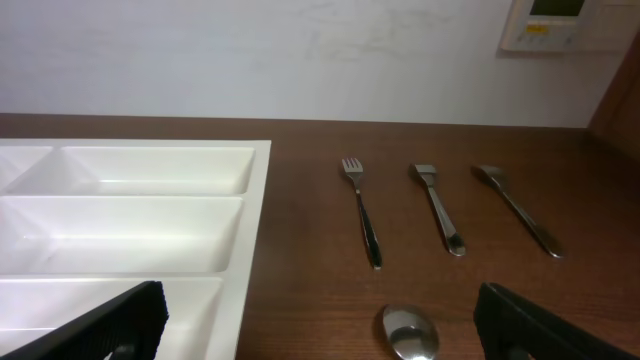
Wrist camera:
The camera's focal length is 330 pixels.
> please estimate depth for the spot at (x=245, y=85)
Answer in a sentence.
From the lens, the spot at (x=245, y=85) is about 57.9 centimetres away.
> please estimate depth for the spot at (x=285, y=314)
Answer in a sentence.
From the lens, the spot at (x=285, y=314) is about 27.4 centimetres away.
> please estimate depth for the spot at (x=189, y=182)
Answer in a sentence.
From the lens, the spot at (x=189, y=182) is about 42.6 centimetres away.
> please estimate depth for the spot at (x=333, y=45)
Answer in a sentence.
From the lens, the spot at (x=333, y=45) is about 54.2 centimetres away.
> please estimate depth for the spot at (x=591, y=192)
Answer in a sentence.
From the lens, the spot at (x=591, y=192) is about 44.7 centimetres away.
> please estimate depth for the spot at (x=541, y=93)
Answer in a sentence.
From the lens, the spot at (x=541, y=93) is about 59.6 centimetres away.
